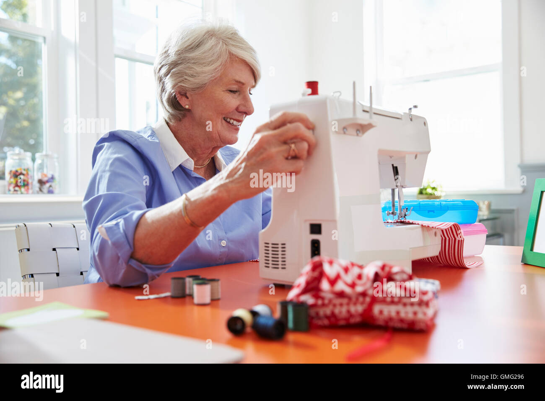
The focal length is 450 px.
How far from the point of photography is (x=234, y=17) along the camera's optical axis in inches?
163

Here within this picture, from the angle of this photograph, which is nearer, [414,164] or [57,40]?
[414,164]

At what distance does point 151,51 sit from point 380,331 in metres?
3.39

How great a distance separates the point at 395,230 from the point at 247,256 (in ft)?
1.90

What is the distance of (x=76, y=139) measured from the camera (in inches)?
115

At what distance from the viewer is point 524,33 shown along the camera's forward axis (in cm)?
378

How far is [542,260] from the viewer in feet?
4.29

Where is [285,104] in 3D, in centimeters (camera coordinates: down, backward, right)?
(-23, -108, 3)

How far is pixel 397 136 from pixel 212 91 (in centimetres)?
65

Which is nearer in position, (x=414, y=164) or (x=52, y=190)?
(x=414, y=164)

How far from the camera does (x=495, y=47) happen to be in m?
4.06

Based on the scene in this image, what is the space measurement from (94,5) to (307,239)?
2.73 metres

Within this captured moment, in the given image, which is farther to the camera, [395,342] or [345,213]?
[345,213]

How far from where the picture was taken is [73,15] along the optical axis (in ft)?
9.56

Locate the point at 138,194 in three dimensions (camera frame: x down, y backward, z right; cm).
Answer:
(-2, -125, -38)

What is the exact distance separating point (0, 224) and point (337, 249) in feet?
7.14

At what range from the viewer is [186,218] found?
40.3 inches

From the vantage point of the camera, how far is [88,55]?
2955mm

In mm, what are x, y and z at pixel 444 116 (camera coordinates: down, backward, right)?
(-812, -4344, 1670)

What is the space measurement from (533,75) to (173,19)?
120 inches

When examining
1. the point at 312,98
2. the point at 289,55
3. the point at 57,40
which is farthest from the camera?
the point at 289,55

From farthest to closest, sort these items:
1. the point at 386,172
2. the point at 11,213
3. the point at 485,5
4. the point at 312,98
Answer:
1. the point at 485,5
2. the point at 11,213
3. the point at 386,172
4. the point at 312,98

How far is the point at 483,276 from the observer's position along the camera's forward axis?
3.87 feet
